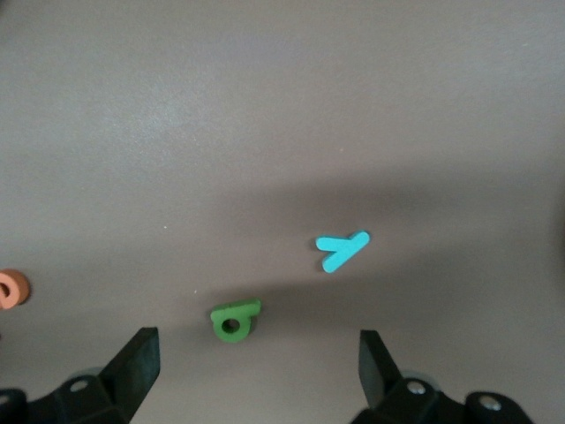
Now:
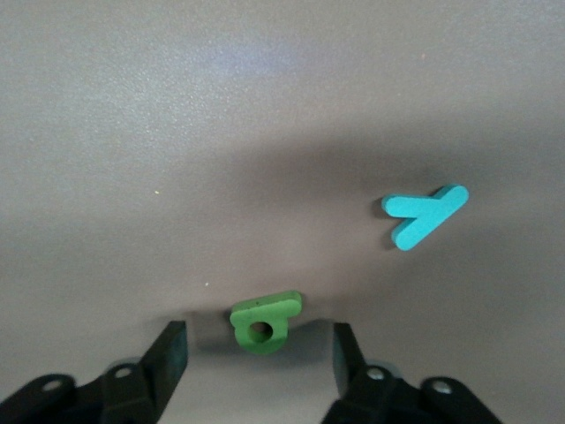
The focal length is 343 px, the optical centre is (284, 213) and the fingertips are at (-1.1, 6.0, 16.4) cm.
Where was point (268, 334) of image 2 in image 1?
[237, 327]
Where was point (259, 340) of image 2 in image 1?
[230, 332]
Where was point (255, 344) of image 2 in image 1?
[227, 334]
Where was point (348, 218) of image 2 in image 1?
[293, 249]
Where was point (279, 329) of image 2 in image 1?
[244, 324]
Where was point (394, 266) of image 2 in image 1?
[323, 283]
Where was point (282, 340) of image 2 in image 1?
[246, 332]
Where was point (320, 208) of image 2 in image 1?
[275, 242]
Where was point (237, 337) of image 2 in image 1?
[214, 330]
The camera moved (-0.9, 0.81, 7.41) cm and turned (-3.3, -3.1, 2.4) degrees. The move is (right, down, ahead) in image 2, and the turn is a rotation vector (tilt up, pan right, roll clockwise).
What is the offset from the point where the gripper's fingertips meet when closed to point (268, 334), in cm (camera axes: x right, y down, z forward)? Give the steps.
Match in image 1: (237, 327)
Lens distortion: small
Corrected for the turn = (237, 327) rotated by (3.3, 3.1, -2.4) degrees = (261, 306)
Parallax in y = 306 - 334 = -28 px
Pixels from centre = 306 - 213 = 93 px
Depth = (focal length × move down - pixels from centre × move ahead) / parallax = (343 × 0.81 - 93 × 7.41) / (-28) = (277.83 - 689.13) / (-28) = -411.3 / (-28) = 14.7 cm
Right of the camera = (x - centre x) × depth / focal length = (268 - 284) × 14.7 / 343 = -0.7 cm
Down from the camera = (y - centre y) × depth / focal length = (334 - 213) × 14.7 / 343 = 5.2 cm
From the fingertips = (right, down, depth) - fingertips = (-0.7, 5.2, 14.7) - (-1.1, 6.0, 16.4) = (0.4, -0.8, -1.7) cm
Would closing now pinch that exact spot? yes
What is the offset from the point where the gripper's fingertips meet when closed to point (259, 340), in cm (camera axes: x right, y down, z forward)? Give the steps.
Match in image 1: (230, 332)
Lens distortion: small
Corrected for the turn = (230, 332) rotated by (3.3, 3.1, -2.4) degrees = (254, 311)
Parallax in y = 311 - 340 = -29 px
Pixels from centre = 311 - 213 = 98 px
Depth = (focal length × move down - pixels from centre × move ahead) / parallax = (343 × 0.81 - 98 × 7.41) / (-29) = (277.83 - 726.18) / (-29) = -448.35 / (-29) = 15.5 cm
Right of the camera = (x - centre x) × depth / focal length = (259 - 284) × 15.5 / 343 = -1.1 cm
Down from the camera = (y - centre y) × depth / focal length = (340 - 213) × 15.5 / 343 = 5.7 cm
From the fingertips = (right, down, depth) - fingertips = (-1.1, 5.7, 15.5) - (-1.1, 6.0, 16.4) = (0.0, -0.3, -0.9) cm
Would closing now pinch that exact spot? yes
